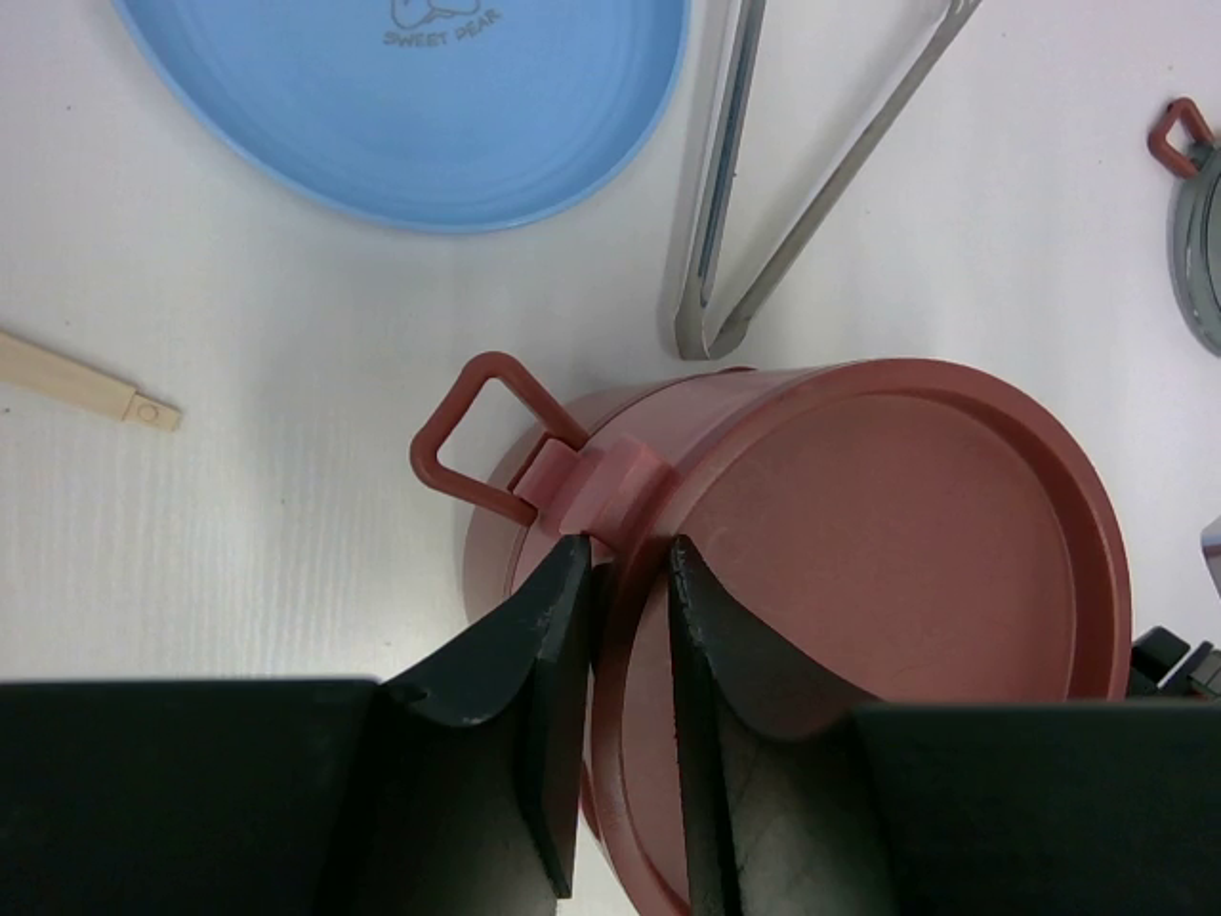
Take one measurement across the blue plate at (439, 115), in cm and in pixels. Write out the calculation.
Physical size ~ 15.9 cm
Opposite edges: (199, 116), (659, 116)
Apparent size = 659 - 199 = 460 px
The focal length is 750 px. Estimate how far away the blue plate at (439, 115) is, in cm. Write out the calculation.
Depth = focal length * physical size / apparent size = 750 * 15.9 / 460 = 25.9 cm
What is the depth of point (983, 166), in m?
0.379
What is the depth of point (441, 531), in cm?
28.9
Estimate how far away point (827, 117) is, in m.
0.343
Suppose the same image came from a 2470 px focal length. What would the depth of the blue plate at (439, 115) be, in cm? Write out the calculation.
Depth = focal length * physical size / apparent size = 2470 * 15.9 / 460 = 85.4 cm
